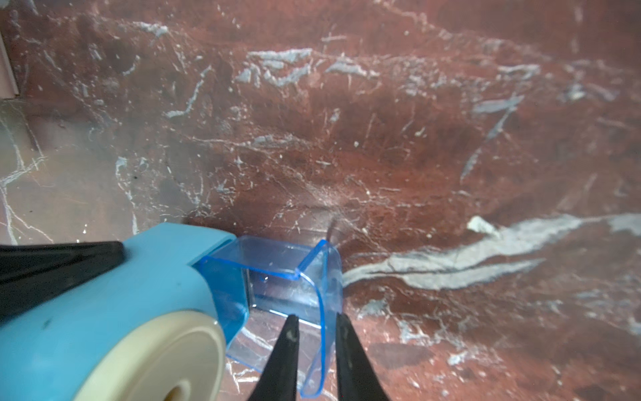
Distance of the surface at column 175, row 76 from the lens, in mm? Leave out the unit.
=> 111
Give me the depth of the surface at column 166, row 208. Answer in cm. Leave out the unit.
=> 13.6
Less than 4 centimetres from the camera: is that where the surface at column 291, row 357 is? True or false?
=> false
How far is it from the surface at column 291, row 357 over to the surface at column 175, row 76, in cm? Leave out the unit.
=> 12.6
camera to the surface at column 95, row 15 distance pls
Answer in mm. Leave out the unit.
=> 117
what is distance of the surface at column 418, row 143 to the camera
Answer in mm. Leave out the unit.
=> 84
